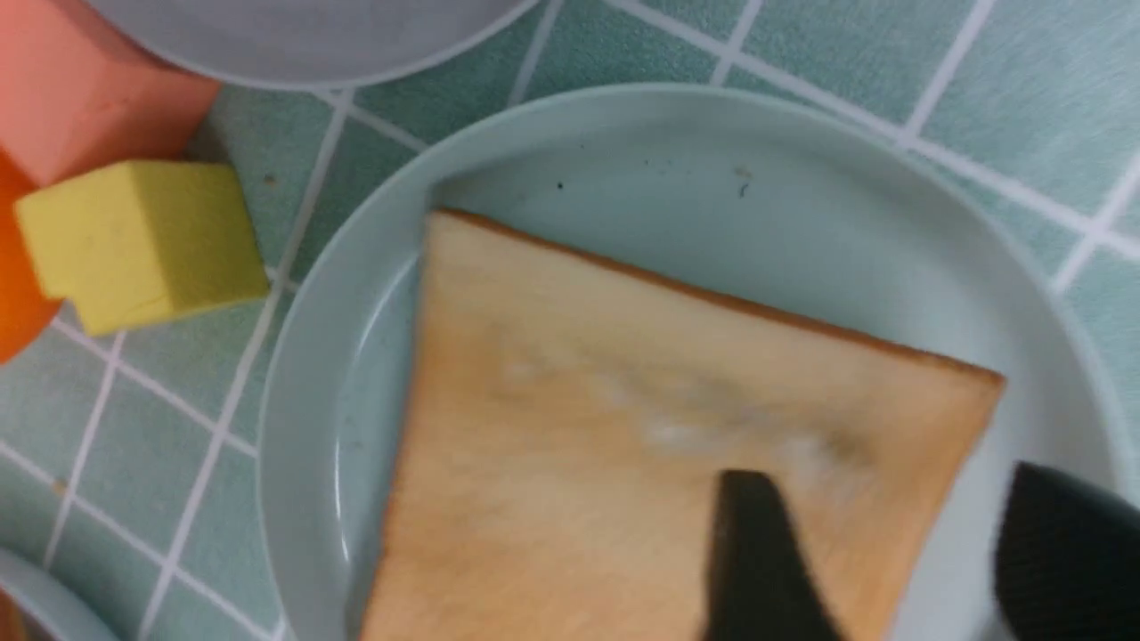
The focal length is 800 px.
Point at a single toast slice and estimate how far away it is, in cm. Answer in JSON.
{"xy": [624, 427], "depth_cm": 16.6}
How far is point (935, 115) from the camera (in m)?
0.165
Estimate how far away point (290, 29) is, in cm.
20.0
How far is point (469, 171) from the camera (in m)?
0.181
